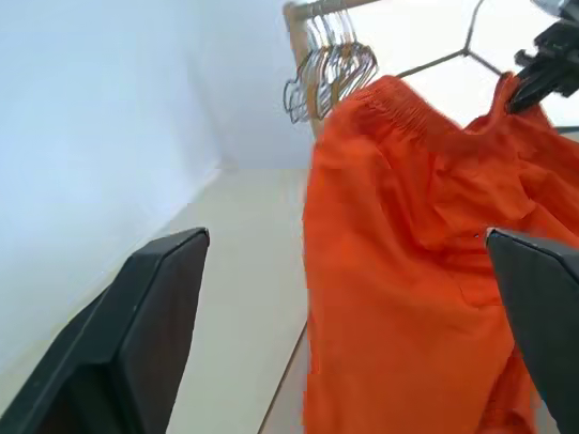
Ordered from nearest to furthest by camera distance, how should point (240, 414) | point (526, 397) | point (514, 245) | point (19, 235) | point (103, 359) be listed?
point (103, 359) → point (514, 245) → point (526, 397) → point (240, 414) → point (19, 235)

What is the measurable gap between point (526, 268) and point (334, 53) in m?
0.819

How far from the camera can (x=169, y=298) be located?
0.079 metres

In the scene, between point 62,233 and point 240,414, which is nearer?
point 240,414

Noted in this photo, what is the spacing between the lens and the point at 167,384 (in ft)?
0.257

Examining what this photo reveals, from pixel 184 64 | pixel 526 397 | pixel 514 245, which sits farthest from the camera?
pixel 184 64

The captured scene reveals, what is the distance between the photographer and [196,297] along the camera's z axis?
3.82 inches

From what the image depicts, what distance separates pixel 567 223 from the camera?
38.1cm

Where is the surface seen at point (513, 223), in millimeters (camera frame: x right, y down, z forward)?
(184, 6, 337)

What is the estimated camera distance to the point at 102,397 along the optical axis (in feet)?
0.212

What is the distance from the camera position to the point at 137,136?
2.685ft

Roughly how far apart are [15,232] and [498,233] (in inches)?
26.30

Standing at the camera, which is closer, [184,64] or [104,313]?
[104,313]

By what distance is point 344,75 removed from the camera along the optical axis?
83.8 centimetres

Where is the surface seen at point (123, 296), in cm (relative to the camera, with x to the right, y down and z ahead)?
(-2.8, 1.3, 7.1)

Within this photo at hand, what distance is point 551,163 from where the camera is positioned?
398mm

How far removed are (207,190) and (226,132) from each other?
0.608 ft

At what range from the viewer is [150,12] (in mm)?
870

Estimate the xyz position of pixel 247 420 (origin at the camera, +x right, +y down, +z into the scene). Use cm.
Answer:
(-3.9, 19.4, 39.9)

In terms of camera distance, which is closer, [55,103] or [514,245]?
[514,245]

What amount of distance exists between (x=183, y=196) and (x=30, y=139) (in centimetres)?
33.4

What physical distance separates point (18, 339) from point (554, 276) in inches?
27.23
